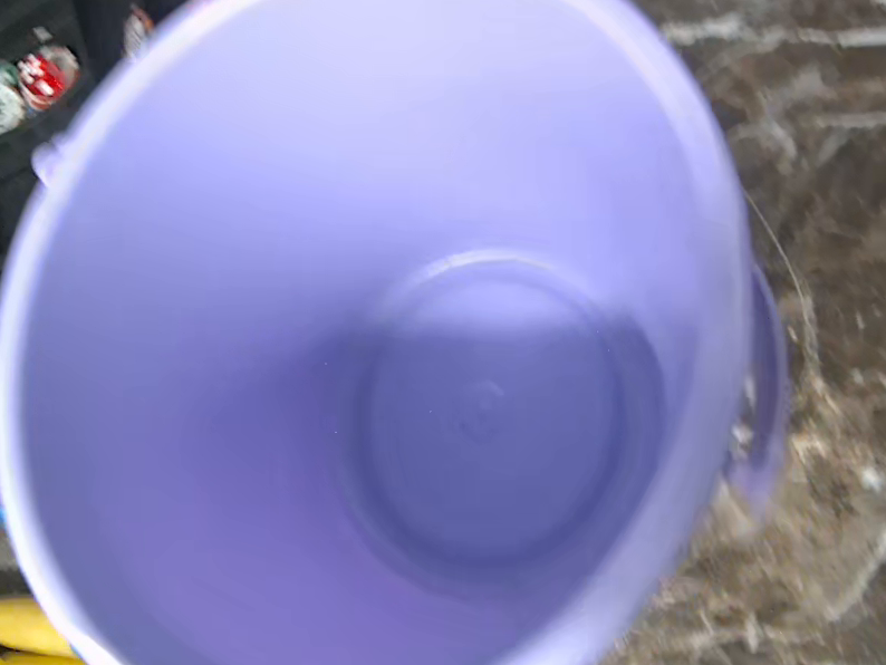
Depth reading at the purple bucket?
37.8 cm
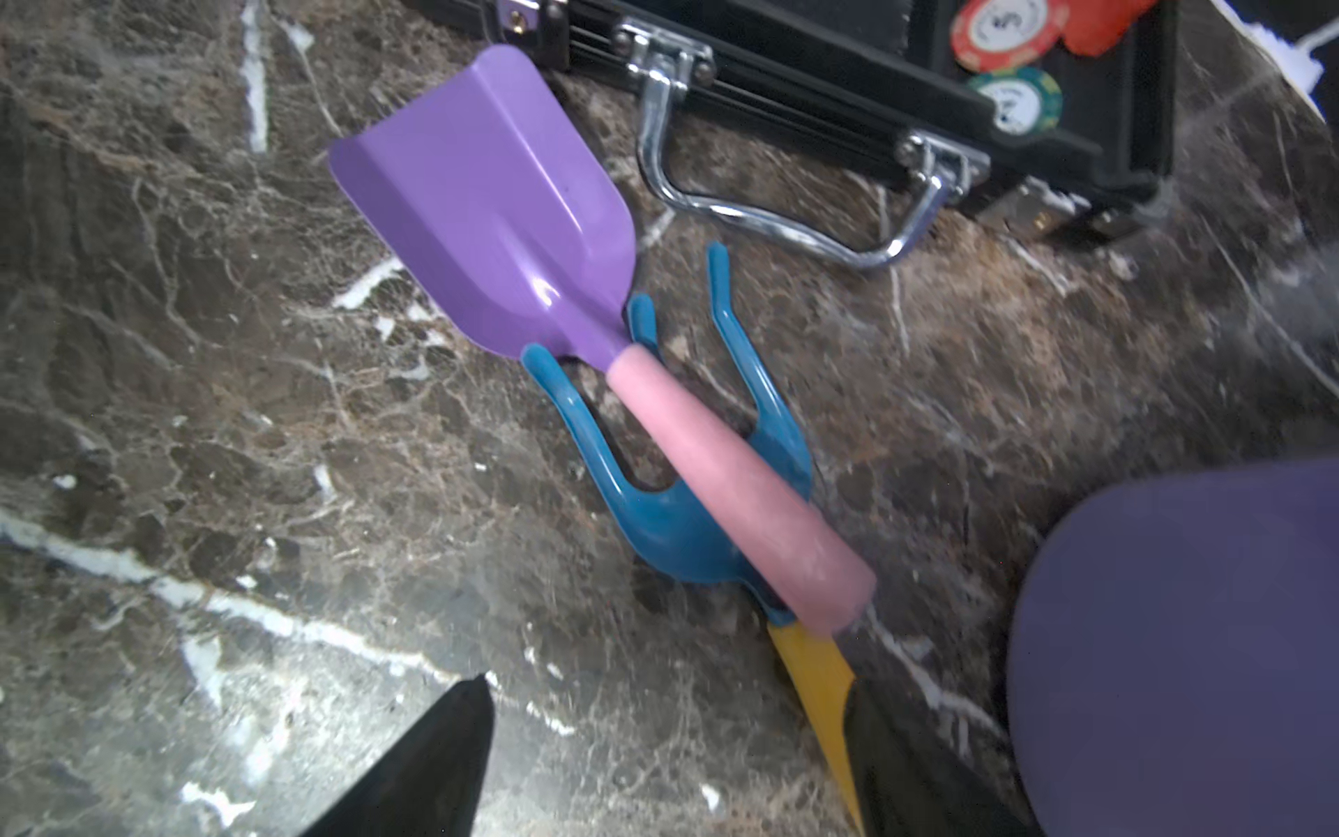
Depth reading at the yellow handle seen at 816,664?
14.9 cm
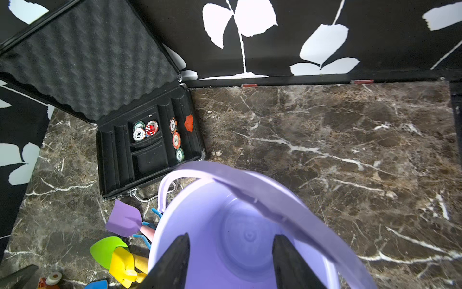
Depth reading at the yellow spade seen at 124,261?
36.9 cm
